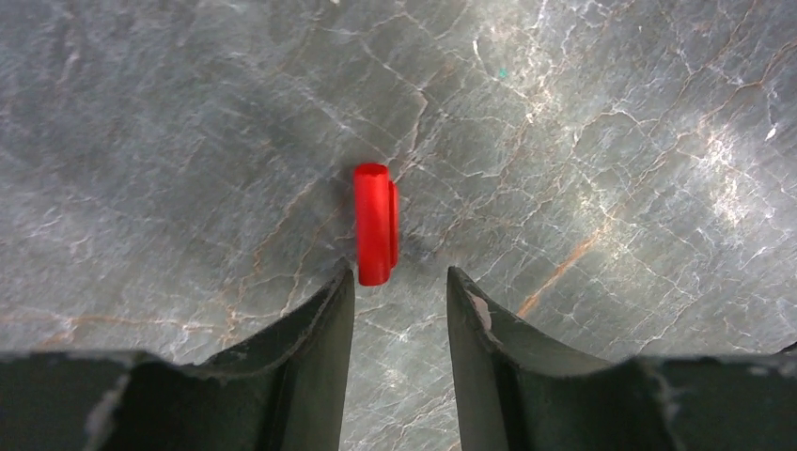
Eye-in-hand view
| the red marker grasp width (cm) | 1.5 |
| the red marker size along longest axis (cm) | 4.2 |
| lens-to-red marker distance (cm) | 12.6 |
